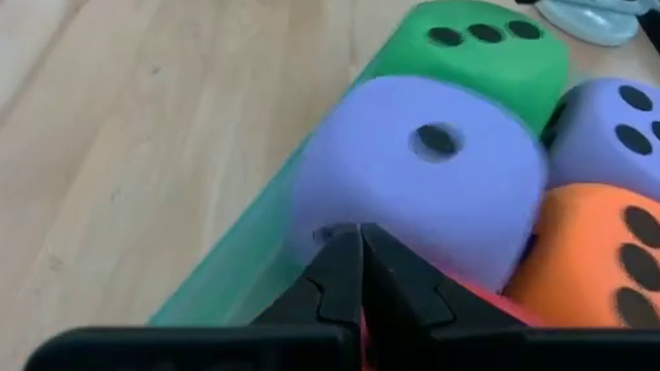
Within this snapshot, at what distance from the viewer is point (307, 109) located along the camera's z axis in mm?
194

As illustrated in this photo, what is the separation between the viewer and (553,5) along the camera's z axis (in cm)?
26.9

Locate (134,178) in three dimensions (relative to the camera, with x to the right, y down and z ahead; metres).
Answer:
(-0.078, -0.003, 0.162)

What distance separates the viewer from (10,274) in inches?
5.44

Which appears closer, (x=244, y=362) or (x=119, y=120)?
(x=244, y=362)

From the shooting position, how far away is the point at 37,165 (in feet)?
0.51

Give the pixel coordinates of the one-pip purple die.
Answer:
[425,181]

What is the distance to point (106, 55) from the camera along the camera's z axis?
18.3 centimetres

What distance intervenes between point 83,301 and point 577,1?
0.33 m

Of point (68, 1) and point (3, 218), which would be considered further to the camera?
point (68, 1)

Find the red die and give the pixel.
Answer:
(507, 306)

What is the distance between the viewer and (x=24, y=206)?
148 mm

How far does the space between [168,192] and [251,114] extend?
5.1cm

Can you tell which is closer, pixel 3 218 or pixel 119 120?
pixel 3 218

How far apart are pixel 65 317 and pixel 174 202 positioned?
2.08 inches

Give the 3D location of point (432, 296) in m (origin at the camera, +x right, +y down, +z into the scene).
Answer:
(0.016, 0.018, 0.068)

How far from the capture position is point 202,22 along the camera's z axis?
203mm

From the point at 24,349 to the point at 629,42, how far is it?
358 millimetres

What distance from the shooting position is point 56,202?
0.15m
